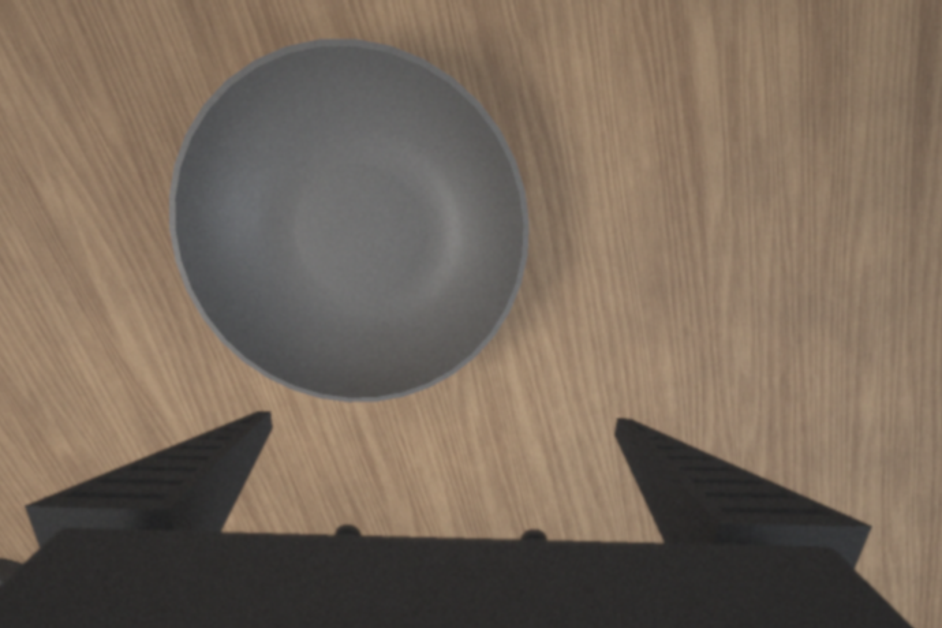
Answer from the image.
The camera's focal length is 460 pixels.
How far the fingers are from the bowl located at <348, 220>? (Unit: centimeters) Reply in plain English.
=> Distance from the fingertips to the bowl located at <348, 220>: 17.1 cm.
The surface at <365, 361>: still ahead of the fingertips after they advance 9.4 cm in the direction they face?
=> Yes.
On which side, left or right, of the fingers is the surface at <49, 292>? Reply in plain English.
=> To grasp the surface at <49, 292>, the jaws have to slide left.
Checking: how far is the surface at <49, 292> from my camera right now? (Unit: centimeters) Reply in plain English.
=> Measured from the camera, the surface at <49, 292> is 28.8 cm away.
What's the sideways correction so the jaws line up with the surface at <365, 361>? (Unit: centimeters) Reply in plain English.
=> Taken left-right from the claw, the surface at <365, 361> is located 4.9 cm to the left.
